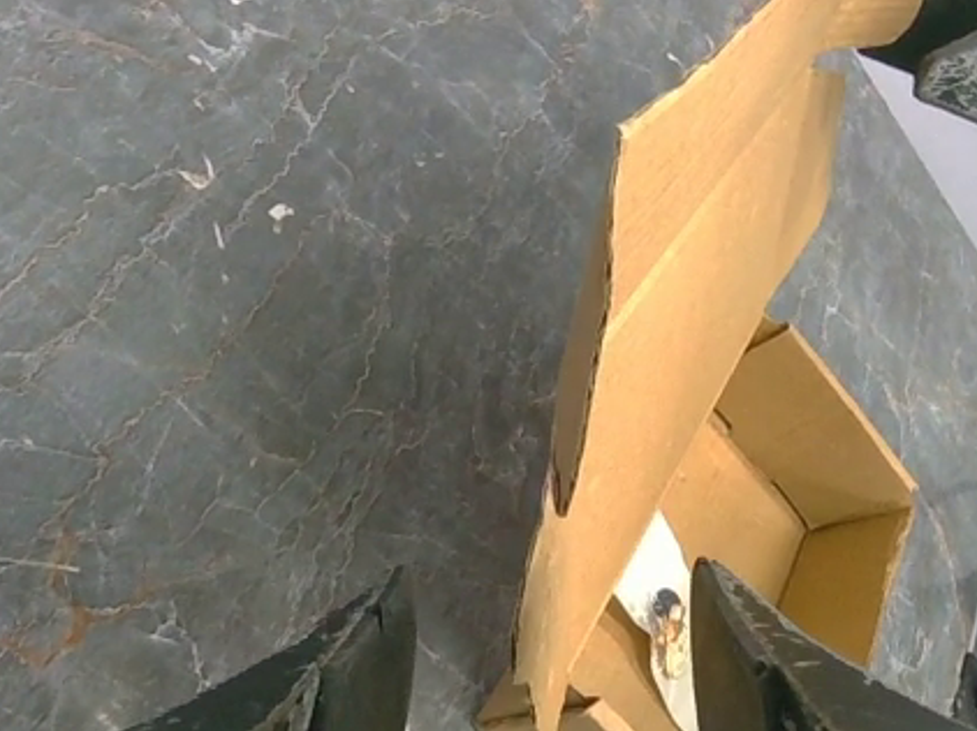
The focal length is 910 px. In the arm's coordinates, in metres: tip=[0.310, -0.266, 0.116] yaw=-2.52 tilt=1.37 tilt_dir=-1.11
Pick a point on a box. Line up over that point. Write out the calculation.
Box: at (704, 387)
Where the gripper would land: (288, 699)
Offset right in the image ~ 0.088 m
Offset up in the image ~ 0.089 m
Image right, in the arm's axes = (cos(yaw), sin(yaw)) = (cos(-2.52), sin(-2.52)) = (-0.813, -0.582)
Image up, in the arm's axes = (-sin(yaw), cos(yaw)) = (0.582, -0.813)
Move = offset right * image right + offset up * image up = 0.088 * (-0.813, -0.582) + 0.089 * (0.582, -0.813) = (-0.020, -0.124) m
New position = tip + move = (0.310, -0.266) + (-0.020, -0.124) = (0.290, -0.390) m
Length of the move = sqrt((-0.020)**2 + (-0.124)**2) = 0.126 m
Lined up to begin with (within 0.02 m)? 0.126 >= 0.02, so no
